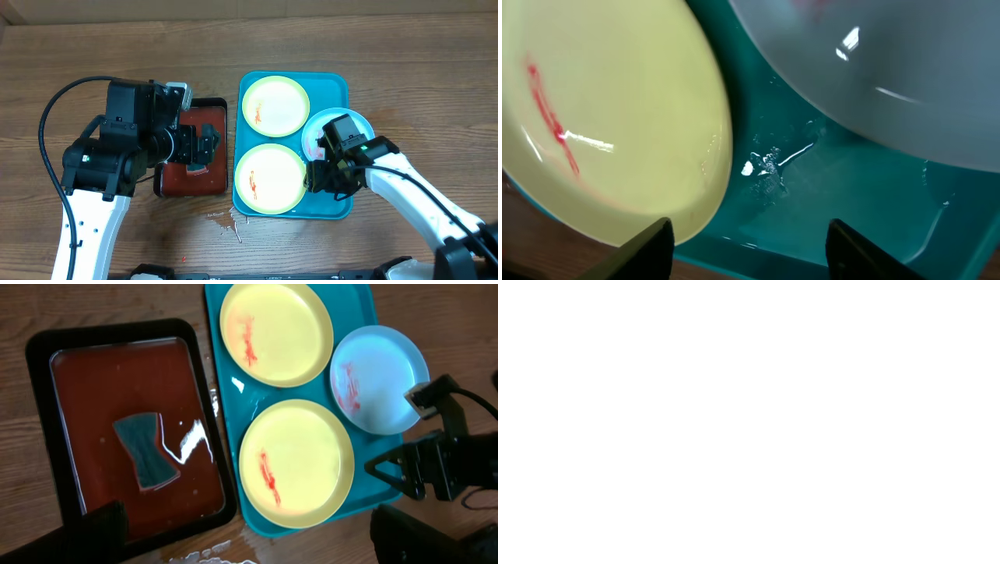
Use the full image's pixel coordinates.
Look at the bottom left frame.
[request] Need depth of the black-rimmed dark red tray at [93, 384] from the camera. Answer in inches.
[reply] 12.5 inches.
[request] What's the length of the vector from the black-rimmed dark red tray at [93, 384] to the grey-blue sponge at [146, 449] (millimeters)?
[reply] 107 millimeters.
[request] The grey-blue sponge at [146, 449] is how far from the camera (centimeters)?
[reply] 31.2 centimeters.
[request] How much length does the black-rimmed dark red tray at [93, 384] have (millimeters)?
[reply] 289 millimeters.
